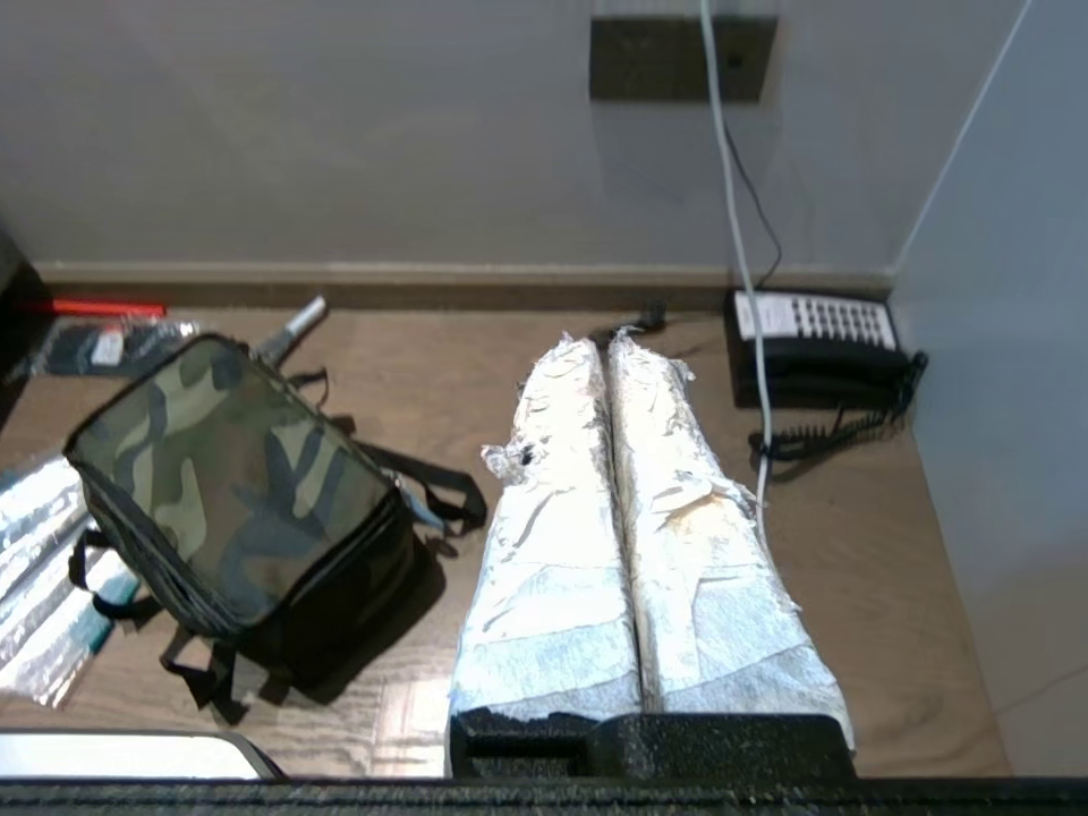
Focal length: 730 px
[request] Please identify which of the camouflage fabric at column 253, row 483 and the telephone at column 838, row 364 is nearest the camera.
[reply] the camouflage fabric
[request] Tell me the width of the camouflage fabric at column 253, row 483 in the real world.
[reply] 182mm
